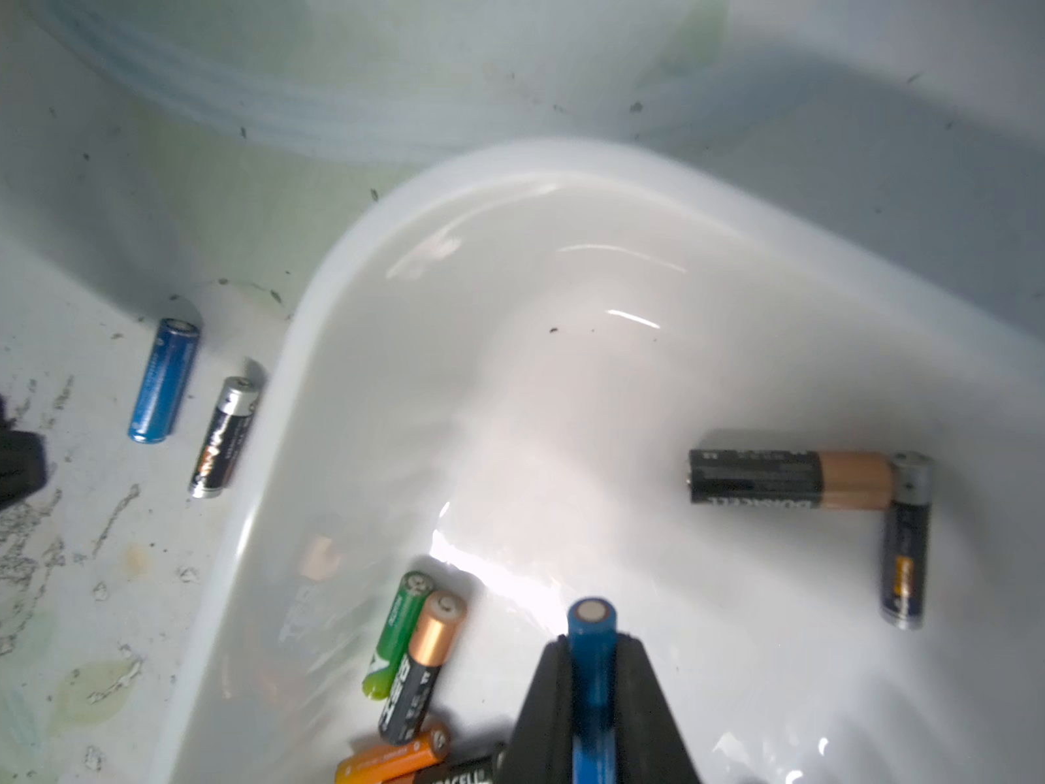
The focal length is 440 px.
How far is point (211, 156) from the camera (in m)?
0.150
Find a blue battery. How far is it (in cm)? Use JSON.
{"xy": [169, 366], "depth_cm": 15.2}
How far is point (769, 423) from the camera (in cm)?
12.3
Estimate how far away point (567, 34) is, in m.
0.123
